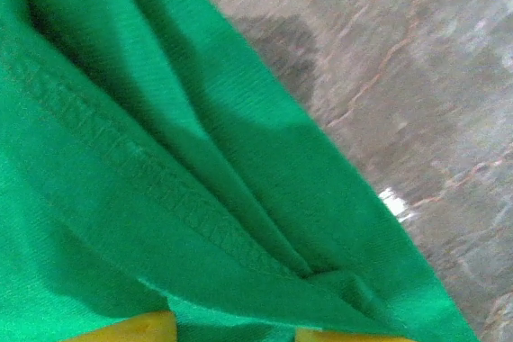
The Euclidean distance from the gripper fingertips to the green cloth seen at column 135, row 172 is five centimetres.
